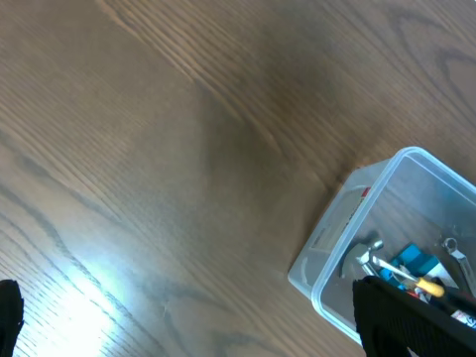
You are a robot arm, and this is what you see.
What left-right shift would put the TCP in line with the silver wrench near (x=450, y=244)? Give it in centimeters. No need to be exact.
right by 32 centimeters
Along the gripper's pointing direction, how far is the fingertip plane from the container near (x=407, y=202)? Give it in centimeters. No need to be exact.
~28 centimeters
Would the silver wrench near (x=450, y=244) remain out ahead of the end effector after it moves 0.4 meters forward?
nope
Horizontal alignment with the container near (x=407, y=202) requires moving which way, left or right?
right
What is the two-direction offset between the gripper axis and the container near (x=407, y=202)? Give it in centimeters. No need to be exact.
right by 26 centimeters / down by 13 centimeters
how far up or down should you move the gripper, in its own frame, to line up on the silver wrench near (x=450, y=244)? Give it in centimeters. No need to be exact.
down by 18 centimeters
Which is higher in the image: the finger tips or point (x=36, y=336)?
the finger tips
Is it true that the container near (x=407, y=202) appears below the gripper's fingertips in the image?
nope
